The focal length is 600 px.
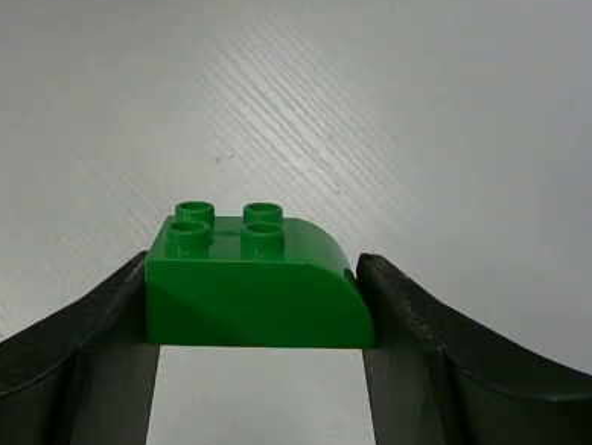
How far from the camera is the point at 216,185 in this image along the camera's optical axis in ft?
1.01

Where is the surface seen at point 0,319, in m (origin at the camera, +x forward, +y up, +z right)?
(0.291, -0.048, -0.146)

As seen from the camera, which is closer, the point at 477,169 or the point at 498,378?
the point at 498,378

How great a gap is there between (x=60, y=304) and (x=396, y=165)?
18.4cm

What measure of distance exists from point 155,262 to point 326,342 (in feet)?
0.13

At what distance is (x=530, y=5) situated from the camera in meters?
0.34

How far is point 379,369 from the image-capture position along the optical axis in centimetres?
12.5

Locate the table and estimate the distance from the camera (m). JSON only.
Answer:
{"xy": [417, 93], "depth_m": 0.322}

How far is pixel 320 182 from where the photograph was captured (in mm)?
310

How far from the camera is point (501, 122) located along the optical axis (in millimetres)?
320

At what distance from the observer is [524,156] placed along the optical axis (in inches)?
12.46

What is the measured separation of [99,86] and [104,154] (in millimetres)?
40

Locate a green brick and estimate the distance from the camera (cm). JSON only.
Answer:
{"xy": [256, 304], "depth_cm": 12.4}

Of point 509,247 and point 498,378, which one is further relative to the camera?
point 509,247

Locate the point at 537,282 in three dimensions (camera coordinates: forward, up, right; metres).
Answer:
(0.303, -0.029, 0.118)

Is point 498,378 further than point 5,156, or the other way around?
point 5,156

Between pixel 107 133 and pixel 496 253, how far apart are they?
0.21m

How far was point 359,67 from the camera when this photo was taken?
0.33 meters

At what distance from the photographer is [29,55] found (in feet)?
1.05
